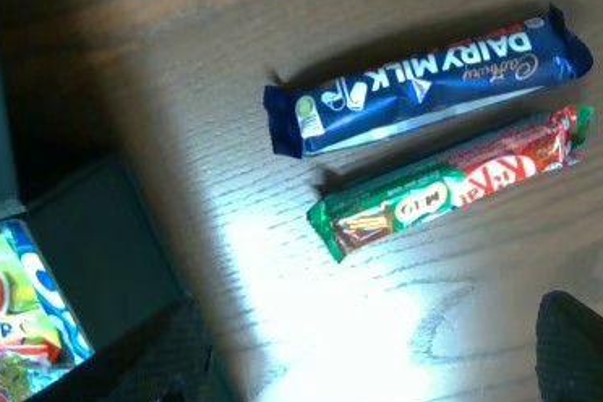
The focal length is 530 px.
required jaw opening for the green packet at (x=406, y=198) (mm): 26
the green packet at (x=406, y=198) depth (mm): 248
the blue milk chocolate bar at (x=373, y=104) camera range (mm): 232
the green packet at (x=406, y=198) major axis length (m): 0.14
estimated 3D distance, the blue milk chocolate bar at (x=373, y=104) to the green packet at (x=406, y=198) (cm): 5
